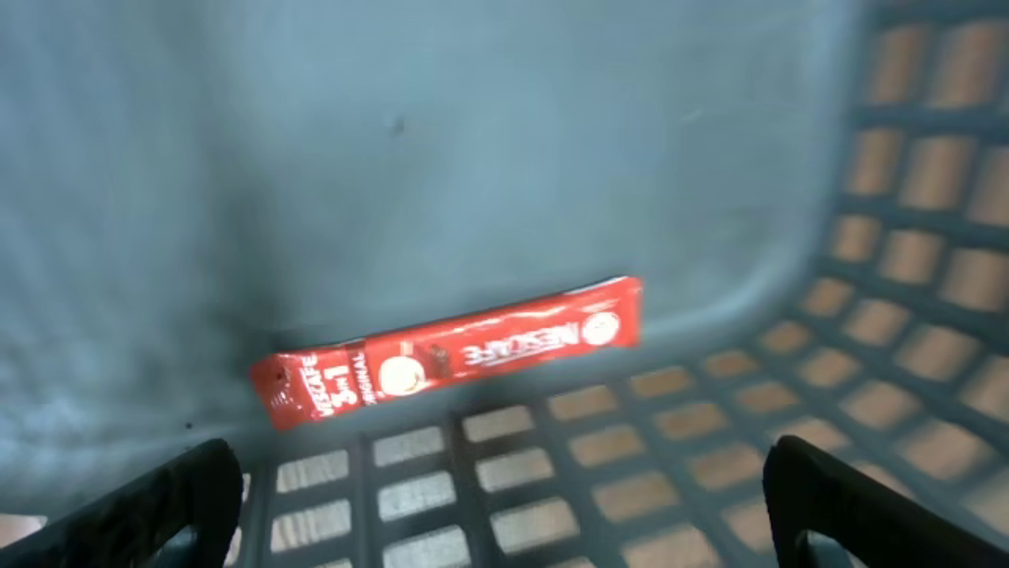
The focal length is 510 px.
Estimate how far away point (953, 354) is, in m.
0.182
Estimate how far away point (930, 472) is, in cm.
16.7
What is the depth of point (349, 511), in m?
0.179
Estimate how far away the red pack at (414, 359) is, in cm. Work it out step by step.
Physical size ~ 15.7 cm
Edges: (261, 396), (638, 306)
Apparent size = sqrt((638 - 261)**2 + (396 - 306)**2) = 388 px
Distance from the camera = focal length * physical size / apparent size = 510 * 15.7 / 388 = 20.6 cm
